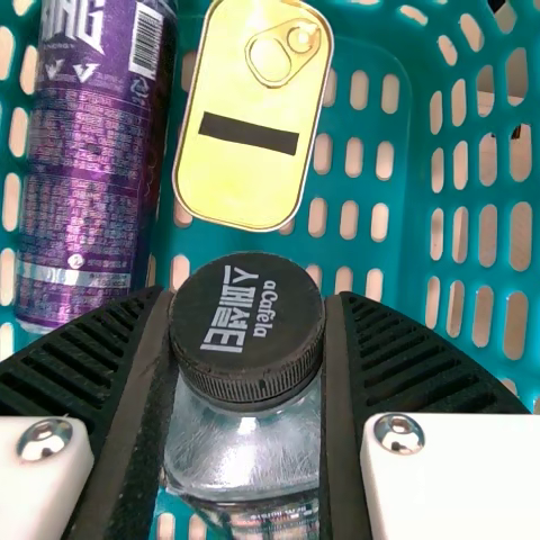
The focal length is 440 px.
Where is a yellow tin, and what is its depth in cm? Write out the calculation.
Location: (253, 111)
Endpoints: (188, 97), (316, 124)
Size in the image = √((316 − 188)² + (124 − 97)²) = 131 px
True size ≈ 5.3 cm
Distance from the camera = focal length × true size ÷ size in the image = 440 × 5.3 ÷ 131 = 17.8 cm
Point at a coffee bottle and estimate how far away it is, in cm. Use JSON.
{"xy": [242, 443], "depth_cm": 10.7}
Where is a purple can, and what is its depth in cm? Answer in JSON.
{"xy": [93, 170], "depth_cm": 16.7}
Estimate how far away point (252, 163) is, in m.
0.18
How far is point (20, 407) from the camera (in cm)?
7.7
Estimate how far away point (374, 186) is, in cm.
24.0
